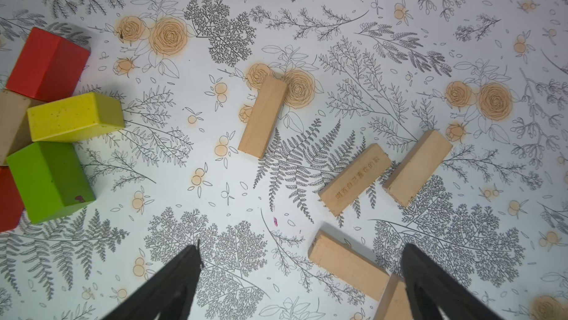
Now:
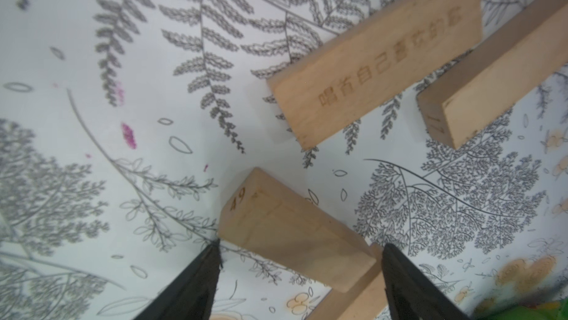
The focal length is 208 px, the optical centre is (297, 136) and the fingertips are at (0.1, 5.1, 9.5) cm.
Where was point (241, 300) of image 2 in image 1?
[323, 314]
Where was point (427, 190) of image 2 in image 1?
[413, 234]
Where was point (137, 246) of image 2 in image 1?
[276, 272]
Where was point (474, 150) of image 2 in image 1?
[432, 207]
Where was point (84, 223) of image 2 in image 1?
[259, 260]
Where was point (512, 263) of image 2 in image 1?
[540, 300]
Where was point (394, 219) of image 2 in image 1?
[400, 255]
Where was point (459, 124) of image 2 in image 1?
[400, 195]
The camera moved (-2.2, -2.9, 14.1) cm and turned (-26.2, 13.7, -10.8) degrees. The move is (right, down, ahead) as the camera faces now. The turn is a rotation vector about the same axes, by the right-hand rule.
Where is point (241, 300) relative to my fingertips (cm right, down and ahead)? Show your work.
Match in image 1: (323, 314)
Lens distortion: small
With the camera's turn undone = (323, 314) rotated by (26.2, -13.7, 10.8) degrees = (253, 188)
Parallax in y = 188 - 300 = -112 px
Pixels from centre = 188 - 136 = 52 px
Depth = (focal length × move down - pixels from centre × move ahead) / parallax = (208 × (-2.9) - 52 × 14.1) / (-112) = (-603.2 - 733.2) / (-112) = -1336.4 / (-112) = 11.9 cm
Right of the camera ≈ -3.2 cm
Down from the camera ≈ 8.7 cm
From the fingertips = (right, down, depth) - fingertips = (-3.2, 8.7, 11.9) - (0.1, 5.1, 9.5) = (-3.3, 3.6, 2.4) cm
Would closing now pinch that exact spot? no
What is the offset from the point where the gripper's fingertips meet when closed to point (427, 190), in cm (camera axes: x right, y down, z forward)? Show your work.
Match in image 1: (413, 234)
Lens distortion: small
With the camera's turn undone = (413, 234) rotated by (26.2, -13.7, 10.8) degrees = (338, 141)
Parallax in x = 338 - 427 = -89 px
Pixels from centre = 338 - 297 = 41 px
Depth = (focal length × move right - pixels from centre × move ahead) / parallax = (208 × (-2.2) - 41 × 14.1) / (-89) = (-457.6 - 578.1) / (-89) = -1035.7 / (-89) = 11.6 cm
Right of the camera ≈ 7.2 cm
Down from the camera ≈ 2.8 cm
From the fingertips = (right, down, depth) - fingertips = (7.2, 2.8, 11.6) - (0.1, 5.1, 9.5) = (7.1, -2.3, 2.1) cm
Would closing now pinch that exact spot? no
